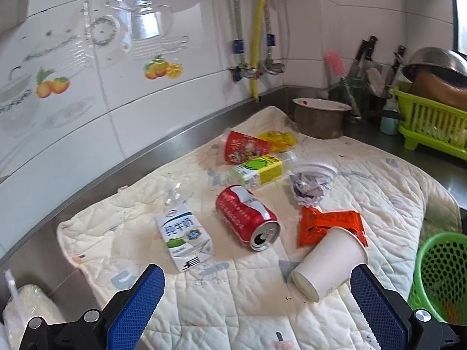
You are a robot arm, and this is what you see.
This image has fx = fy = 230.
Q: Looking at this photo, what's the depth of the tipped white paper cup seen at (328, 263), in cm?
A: around 26.5cm
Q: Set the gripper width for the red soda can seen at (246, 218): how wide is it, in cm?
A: around 6.1cm
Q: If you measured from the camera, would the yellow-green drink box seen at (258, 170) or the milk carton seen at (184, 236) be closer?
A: the milk carton
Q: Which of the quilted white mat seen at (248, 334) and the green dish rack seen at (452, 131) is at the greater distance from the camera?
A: the green dish rack
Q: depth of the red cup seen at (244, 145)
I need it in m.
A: around 0.526m
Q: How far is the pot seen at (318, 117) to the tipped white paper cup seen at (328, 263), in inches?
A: around 18.9in
